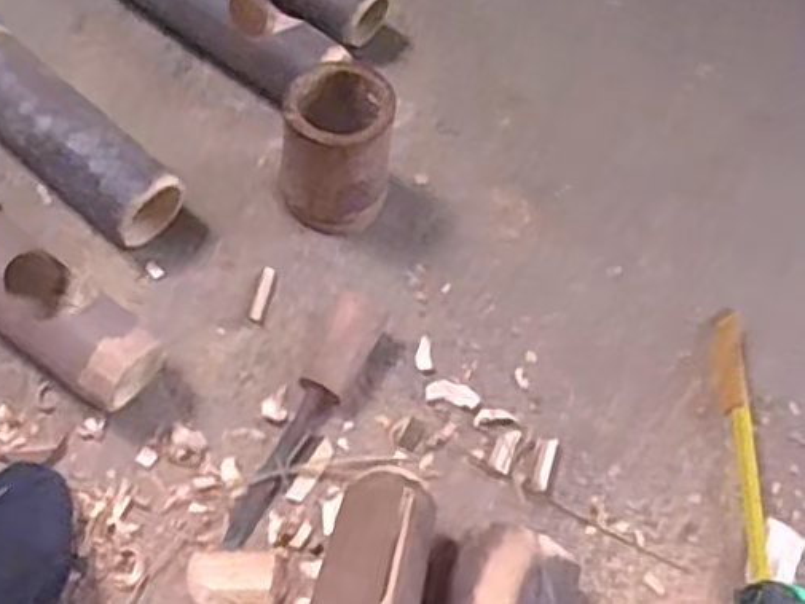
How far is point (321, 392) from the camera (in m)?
0.69
